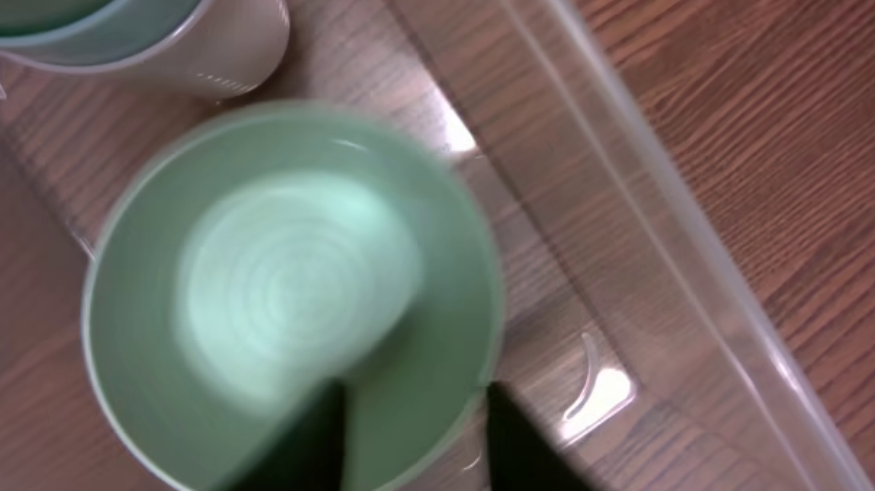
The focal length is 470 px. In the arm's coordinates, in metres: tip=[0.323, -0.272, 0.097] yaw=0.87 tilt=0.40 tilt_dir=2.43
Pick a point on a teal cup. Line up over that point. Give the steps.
Teal cup: pixel (128, 25)
Where the gripper would land: (414, 298)
Gap right in the picture ≈ -0.059 m
Gap up in the picture ≈ 0.075 m
Picture right, in the arm's axes = (cos(yaw), sin(yaw)) = (cos(0.87), sin(0.87)) = (0.645, 0.764)
Picture up, in the arm's axes = (-sin(yaw), cos(yaw)) = (-0.764, 0.645)
Move = gap right × picture right + gap up × picture up = -0.059 × (0.645, 0.764) + 0.075 × (-0.764, 0.645) = (-0.095, 0.003) m
New position = tip + move = (0.323, -0.272) + (-0.095, 0.003) = (0.228, -0.269) m
Distance to move = √((-0.095)² + 0.003²) = 0.095 m
Lined up already (within 0.02 m)? 0.095 ≥ 0.02, so no
